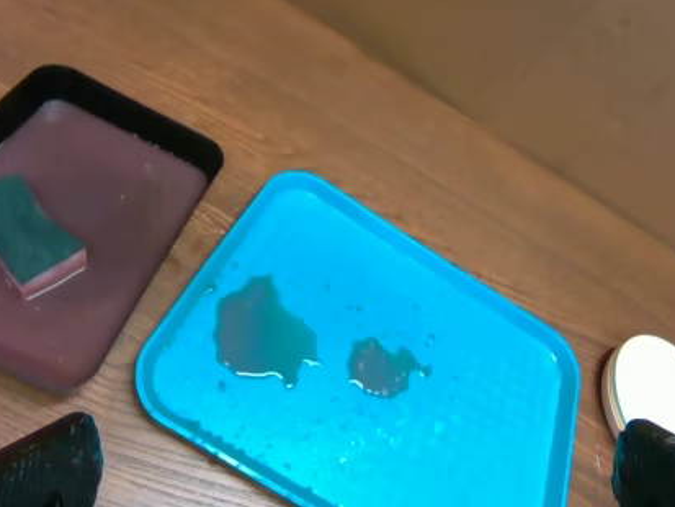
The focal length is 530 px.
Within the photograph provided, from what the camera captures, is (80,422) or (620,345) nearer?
(80,422)

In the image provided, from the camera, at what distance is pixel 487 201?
0.70 meters

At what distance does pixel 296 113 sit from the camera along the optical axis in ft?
2.12

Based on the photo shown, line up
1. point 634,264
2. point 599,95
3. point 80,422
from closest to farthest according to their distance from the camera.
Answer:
point 80,422
point 599,95
point 634,264

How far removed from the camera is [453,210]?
2.198ft

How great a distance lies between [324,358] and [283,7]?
507mm

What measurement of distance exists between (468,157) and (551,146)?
0.465 feet

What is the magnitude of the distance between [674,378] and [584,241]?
0.21 meters

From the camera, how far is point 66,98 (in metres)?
0.52

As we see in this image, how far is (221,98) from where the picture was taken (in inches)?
24.09

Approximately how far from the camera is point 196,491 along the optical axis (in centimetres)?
40.5

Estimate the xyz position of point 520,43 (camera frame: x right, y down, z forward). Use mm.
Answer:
(237, -271, 673)

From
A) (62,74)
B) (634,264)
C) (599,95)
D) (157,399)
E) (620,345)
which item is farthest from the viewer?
(634,264)

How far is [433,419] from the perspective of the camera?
509 millimetres

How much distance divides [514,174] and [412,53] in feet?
0.74

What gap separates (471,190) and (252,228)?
318 mm

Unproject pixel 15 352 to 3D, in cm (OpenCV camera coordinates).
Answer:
(-23.9, 7.4, 40.2)

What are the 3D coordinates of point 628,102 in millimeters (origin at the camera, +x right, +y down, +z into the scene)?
(383, -199, 678)

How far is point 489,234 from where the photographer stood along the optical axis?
0.67m

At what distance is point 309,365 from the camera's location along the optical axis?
487 millimetres

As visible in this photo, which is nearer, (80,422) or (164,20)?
(80,422)

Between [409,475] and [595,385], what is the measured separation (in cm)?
28.6

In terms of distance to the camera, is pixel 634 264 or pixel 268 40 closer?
pixel 268 40
